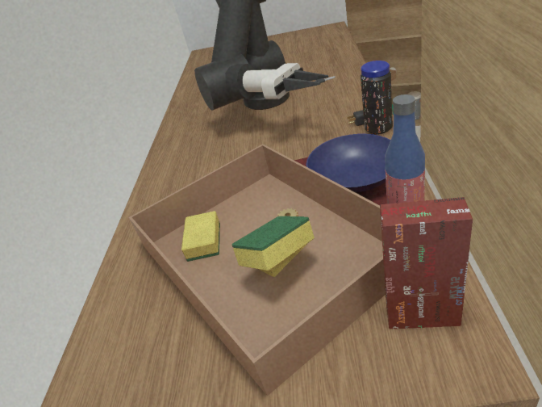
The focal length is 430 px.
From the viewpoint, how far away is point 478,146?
4.334ft

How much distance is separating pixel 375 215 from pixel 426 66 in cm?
130.6

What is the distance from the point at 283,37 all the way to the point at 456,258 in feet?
4.577

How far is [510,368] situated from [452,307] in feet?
0.305

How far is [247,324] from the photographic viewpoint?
2.058 ft

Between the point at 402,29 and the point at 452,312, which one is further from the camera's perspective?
the point at 402,29

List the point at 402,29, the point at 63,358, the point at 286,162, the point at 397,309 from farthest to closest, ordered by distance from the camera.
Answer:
the point at 402,29 > the point at 286,162 > the point at 63,358 > the point at 397,309

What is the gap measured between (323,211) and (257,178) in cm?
18.7

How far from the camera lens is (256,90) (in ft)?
3.182

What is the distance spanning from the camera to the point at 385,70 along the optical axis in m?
0.880

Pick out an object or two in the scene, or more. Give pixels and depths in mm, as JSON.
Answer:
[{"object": "bowl", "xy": [352, 161], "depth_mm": 897}, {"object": "bottle", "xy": [404, 155], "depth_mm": 615}, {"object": "sponge", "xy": [201, 237], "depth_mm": 756}]

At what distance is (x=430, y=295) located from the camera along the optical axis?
521mm

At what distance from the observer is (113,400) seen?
0.582 metres

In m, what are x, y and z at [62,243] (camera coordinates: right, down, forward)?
(-1.016, 0.195, 2.152)

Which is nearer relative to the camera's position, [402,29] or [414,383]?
[414,383]

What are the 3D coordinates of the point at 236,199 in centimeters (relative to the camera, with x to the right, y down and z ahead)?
(-6.9, -0.7, 87.6)

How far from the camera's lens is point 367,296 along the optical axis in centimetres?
58.9

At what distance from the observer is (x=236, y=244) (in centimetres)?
62.7
